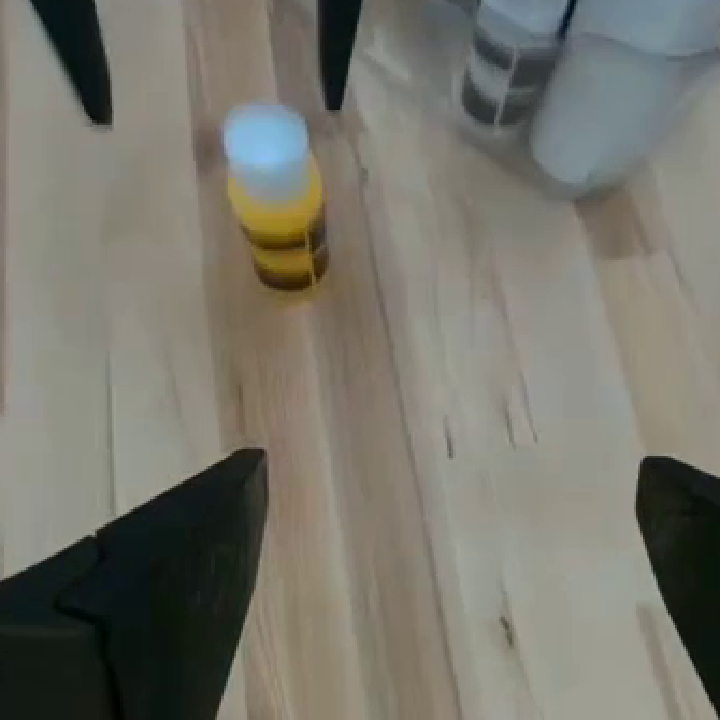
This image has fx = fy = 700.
### In the end effector's frame, what displacement reaches the small yellow black-banded paint bottle, in centimeters?
left: 4.8 cm / up: 3.4 cm / forward: 13.2 cm

### In the tool frame, what's the up-or-down component of the offset to the white cap at (265,130) from the tool axis, in centimeters?
up: 4.7 cm

### how much do we shift the wrist sideways to center the fingers on the white cap at (265,130)
I need it in centimeters.
left: 5.1 cm

### What's the along-axis gap between the gripper tips and the white cap at (265,130), in centimeters?
13.7 cm

